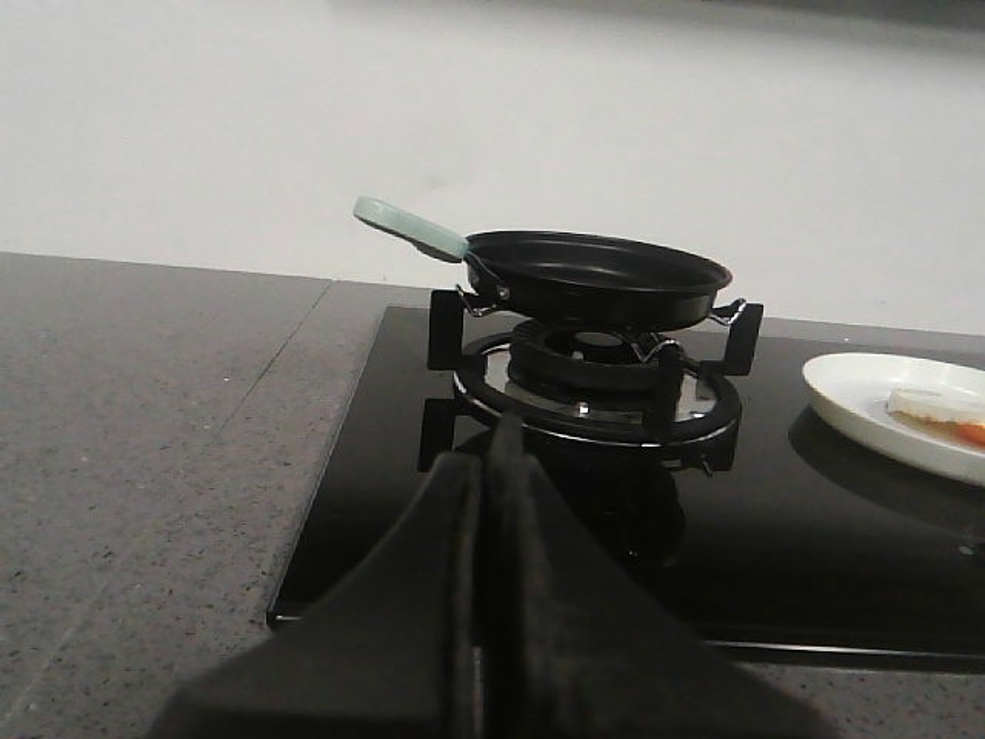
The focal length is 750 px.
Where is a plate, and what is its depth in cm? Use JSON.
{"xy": [853, 384], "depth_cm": 52.2}
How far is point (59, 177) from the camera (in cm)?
69.9
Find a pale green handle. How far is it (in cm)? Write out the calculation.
Position in the image: (433, 239)
Endpoints: (354, 206), (465, 253)
Apparent span = sqrt((465 - 354)**2 + (253 - 206)**2) = 121 px
Actual span ~ 5.9 cm
Depth = focal length * actual span / apparent span = 750 * 5.9 / 121 = 36.6 cm
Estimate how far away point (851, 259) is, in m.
0.74
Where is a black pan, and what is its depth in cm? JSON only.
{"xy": [641, 276], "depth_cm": 51.0}
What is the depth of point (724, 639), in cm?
26.4
